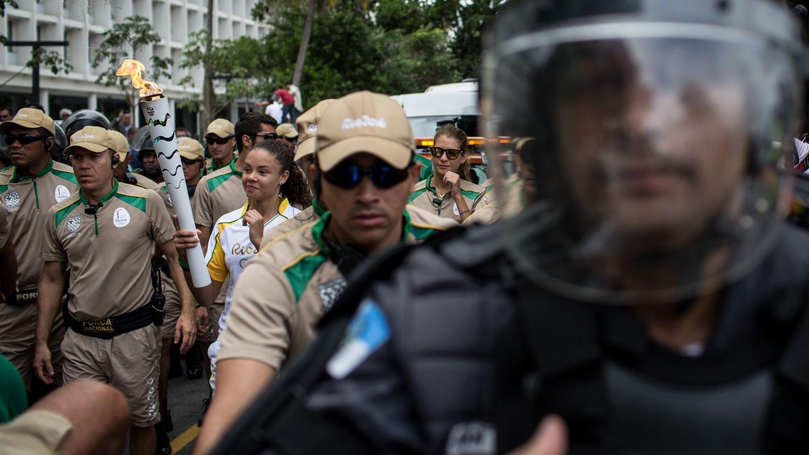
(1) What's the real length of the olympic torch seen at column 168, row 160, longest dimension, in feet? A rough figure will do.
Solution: 2
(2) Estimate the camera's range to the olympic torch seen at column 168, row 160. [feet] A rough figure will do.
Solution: 11
